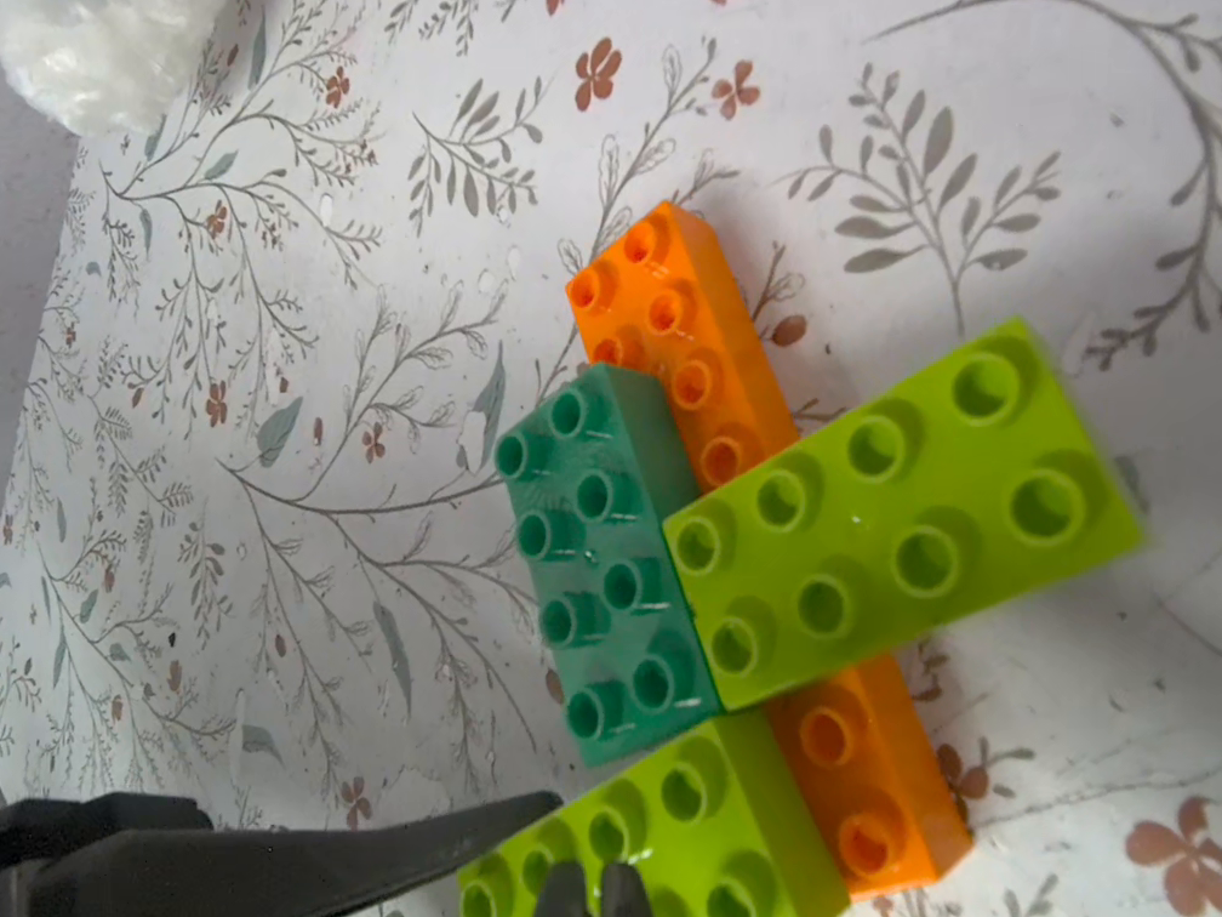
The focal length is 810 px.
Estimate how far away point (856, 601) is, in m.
0.117
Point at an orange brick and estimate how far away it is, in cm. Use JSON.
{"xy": [850, 730], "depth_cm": 12.8}
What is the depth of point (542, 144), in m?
0.226
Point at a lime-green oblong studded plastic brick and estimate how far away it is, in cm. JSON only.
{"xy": [947, 499], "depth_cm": 11.0}
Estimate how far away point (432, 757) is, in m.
0.231
